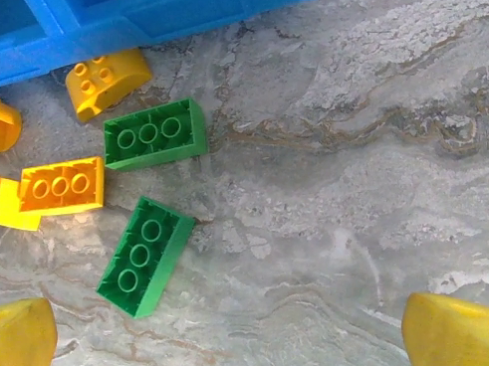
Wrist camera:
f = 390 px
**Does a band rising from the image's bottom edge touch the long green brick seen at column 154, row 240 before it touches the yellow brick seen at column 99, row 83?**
Yes

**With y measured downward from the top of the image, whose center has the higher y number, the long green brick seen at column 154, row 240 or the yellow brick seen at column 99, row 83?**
The long green brick

